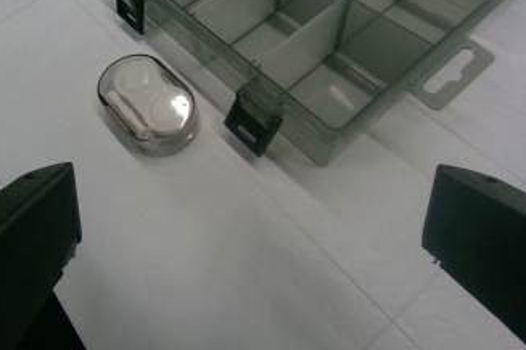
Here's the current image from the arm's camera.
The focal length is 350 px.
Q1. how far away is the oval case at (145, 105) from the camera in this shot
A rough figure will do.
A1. The camera is 0.19 metres from the oval case at (145, 105).

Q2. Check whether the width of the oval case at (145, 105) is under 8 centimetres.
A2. Yes

